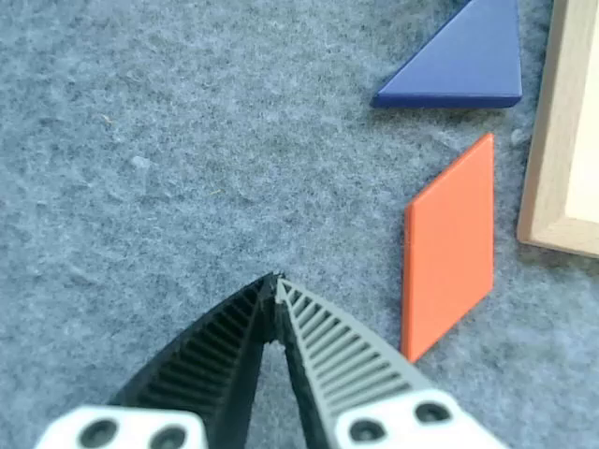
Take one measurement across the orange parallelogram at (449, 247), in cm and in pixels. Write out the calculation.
Physical size: about 2.6 cm
Opposite edges: (405, 246), (492, 249)
Size in pixels = sqrt((492 - 405)^2 + (249 - 246)^2) = 87 px
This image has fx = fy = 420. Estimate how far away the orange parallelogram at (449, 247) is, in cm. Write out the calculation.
Depth = focal length * physical size / size in pixels = 420 * 2.6 / 87 = 12.6 cm
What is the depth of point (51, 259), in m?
0.13
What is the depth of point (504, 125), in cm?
13.9
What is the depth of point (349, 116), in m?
0.14
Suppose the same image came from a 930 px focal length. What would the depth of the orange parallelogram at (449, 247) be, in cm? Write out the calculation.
Depth = focal length * physical size / size in pixels = 930 * 2.6 / 87 = 27.8 cm
